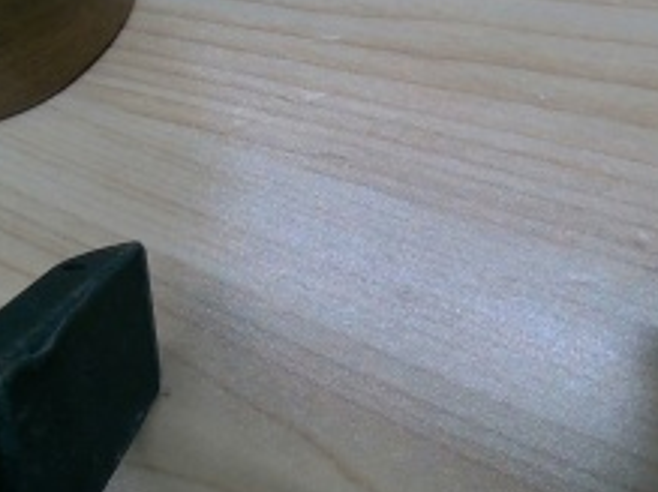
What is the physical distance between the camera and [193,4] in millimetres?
140

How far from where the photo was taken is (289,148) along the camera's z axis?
0.121m

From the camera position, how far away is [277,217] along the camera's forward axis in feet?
0.377

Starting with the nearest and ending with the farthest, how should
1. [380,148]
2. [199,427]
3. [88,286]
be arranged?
[88,286], [199,427], [380,148]

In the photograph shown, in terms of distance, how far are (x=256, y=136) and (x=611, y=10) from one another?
78 millimetres

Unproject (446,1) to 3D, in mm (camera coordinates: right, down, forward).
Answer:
(25, -51, 136)

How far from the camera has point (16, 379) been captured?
62 millimetres

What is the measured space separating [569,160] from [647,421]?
4.8 centimetres

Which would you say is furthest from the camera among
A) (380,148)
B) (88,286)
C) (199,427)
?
(380,148)

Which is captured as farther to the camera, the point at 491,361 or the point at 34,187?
the point at 34,187

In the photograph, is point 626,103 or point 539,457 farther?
point 626,103

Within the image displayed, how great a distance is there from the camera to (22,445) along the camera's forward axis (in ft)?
0.206

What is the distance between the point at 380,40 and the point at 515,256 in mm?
54

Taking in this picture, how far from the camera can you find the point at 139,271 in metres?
0.087

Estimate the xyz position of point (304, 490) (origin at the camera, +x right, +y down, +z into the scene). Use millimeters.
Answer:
(-3, 35, 94)

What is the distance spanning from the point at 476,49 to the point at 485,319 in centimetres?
5.8

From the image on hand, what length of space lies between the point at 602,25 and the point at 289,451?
0.341 ft

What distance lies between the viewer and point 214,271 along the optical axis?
11.1 cm

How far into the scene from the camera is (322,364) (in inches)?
4.02

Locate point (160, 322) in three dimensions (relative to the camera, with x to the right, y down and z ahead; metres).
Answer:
(-0.027, 0.012, 0.108)

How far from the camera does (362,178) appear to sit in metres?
0.117

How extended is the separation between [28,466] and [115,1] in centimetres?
10.0

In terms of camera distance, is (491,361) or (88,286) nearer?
(88,286)
